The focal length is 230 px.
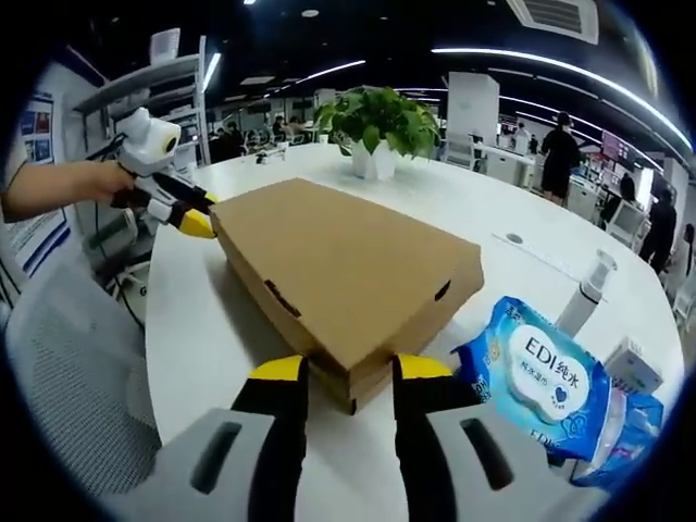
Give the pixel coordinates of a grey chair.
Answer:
(65, 370)

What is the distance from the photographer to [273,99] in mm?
5184

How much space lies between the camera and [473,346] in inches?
5.52

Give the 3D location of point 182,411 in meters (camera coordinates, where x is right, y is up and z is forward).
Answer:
(-0.148, -0.137, 0.126)

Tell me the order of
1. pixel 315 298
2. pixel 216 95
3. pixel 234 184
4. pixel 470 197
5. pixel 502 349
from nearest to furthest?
pixel 315 298 < pixel 502 349 < pixel 470 197 < pixel 234 184 < pixel 216 95

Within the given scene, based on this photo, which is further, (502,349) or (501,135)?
(501,135)

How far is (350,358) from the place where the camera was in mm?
92

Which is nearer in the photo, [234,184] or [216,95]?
[234,184]

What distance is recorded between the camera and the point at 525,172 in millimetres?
2262

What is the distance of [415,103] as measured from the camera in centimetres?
52.7

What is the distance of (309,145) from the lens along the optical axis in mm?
1586

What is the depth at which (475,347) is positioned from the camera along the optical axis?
14.0cm

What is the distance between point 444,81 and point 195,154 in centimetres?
560.6

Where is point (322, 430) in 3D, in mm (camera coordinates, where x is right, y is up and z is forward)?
(-20, -130, 135)

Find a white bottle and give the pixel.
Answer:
(587, 287)

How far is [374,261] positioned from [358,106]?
0.505 meters

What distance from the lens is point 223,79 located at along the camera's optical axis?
152.35 inches

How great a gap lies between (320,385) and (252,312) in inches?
4.57

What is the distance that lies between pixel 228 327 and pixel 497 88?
620.9 centimetres
